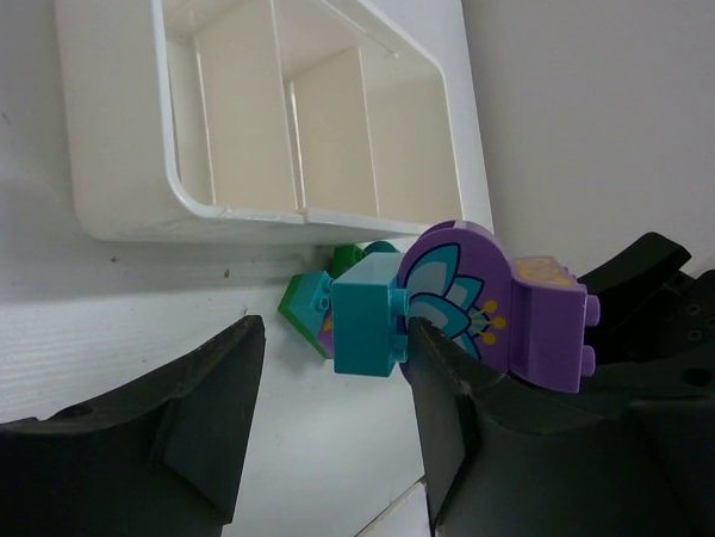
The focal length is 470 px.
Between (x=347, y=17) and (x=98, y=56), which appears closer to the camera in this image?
(x=98, y=56)

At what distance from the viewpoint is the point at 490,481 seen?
6.4 centimetres

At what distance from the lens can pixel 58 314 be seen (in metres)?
0.205

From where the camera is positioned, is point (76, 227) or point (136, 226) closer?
point (136, 226)

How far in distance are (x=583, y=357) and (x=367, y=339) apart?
70 millimetres

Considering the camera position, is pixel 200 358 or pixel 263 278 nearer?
pixel 200 358

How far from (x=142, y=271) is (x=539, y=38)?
75.5 centimetres

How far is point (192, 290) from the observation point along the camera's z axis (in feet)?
0.866

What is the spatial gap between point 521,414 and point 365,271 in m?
0.102

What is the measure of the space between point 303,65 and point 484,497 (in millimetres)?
325

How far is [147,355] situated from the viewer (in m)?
0.236

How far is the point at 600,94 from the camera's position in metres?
0.704

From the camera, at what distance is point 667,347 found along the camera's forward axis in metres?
0.189

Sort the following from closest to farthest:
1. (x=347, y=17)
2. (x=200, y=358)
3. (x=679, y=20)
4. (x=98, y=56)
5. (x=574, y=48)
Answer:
(x=200, y=358)
(x=98, y=56)
(x=347, y=17)
(x=679, y=20)
(x=574, y=48)

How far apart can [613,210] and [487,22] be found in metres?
0.389

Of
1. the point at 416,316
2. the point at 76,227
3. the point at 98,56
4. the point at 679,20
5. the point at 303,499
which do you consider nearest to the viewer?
the point at 416,316

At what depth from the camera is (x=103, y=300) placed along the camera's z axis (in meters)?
0.222

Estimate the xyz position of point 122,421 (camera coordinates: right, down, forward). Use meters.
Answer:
(-0.033, 0.022, 0.065)

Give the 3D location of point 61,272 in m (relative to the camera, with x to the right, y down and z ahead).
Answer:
(-0.133, 0.002, 0.208)

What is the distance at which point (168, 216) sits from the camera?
17.0 centimetres

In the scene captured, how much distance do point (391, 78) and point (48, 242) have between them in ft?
0.892

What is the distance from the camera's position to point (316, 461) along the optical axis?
33.1 centimetres

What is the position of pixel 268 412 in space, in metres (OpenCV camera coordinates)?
(-0.057, 0.093, 0.300)
